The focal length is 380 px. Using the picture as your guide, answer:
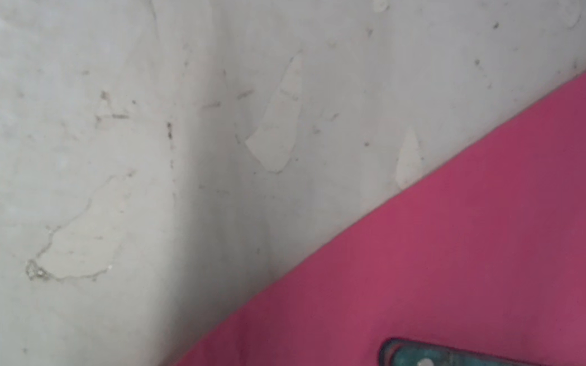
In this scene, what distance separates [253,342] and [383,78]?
82 millimetres

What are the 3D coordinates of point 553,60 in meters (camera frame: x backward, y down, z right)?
(-0.156, -0.039, 0.089)

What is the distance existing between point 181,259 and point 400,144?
75mm

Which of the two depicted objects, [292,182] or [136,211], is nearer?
[136,211]

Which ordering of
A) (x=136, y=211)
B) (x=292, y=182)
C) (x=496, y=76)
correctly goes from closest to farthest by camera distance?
1. (x=136, y=211)
2. (x=292, y=182)
3. (x=496, y=76)

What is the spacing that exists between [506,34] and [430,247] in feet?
0.23

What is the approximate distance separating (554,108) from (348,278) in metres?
0.10

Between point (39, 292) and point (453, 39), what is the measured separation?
0.14m

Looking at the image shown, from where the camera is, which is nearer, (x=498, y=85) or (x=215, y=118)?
(x=215, y=118)

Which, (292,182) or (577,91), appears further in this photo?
(577,91)

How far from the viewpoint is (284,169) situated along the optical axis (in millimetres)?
107

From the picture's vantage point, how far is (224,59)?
0.10 meters

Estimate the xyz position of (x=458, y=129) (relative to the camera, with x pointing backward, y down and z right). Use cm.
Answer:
(-13.7, -1.5, 5.2)

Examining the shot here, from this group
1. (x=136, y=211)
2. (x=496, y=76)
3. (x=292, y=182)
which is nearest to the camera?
(x=136, y=211)

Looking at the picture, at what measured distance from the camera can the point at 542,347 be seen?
0.512ft

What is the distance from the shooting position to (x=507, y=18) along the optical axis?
0.14 metres

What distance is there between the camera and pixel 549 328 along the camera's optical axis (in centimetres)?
15.8

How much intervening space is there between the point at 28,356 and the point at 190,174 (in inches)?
2.23

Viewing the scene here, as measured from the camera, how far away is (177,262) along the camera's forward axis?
9.3 cm

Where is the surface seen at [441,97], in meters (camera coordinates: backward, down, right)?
(-0.133, -0.024, 0.045)

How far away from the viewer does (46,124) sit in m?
0.08

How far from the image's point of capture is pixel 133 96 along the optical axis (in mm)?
88

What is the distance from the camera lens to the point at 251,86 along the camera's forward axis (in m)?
0.10
